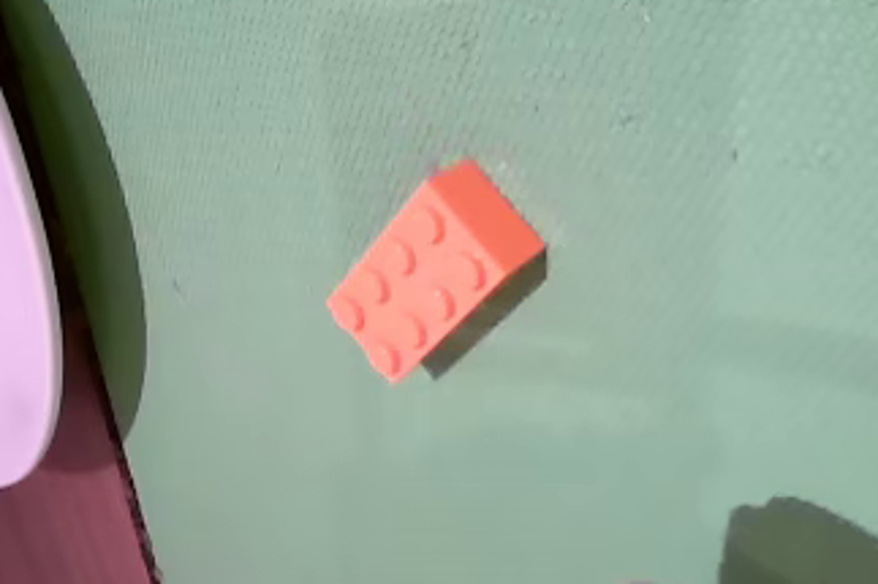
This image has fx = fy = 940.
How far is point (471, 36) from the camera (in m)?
0.128
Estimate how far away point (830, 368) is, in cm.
11.3
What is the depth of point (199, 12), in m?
0.160
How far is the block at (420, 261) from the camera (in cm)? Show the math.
True size: about 1.7 cm
Endpoints: (389, 226), (467, 313)
Size in pixels = sqrt((467 - 389)^2 + (313 - 226)^2) = 117 px
Depth = focal length * true size / size in pixels = 940 * 1.7 / 117 = 13.7 cm
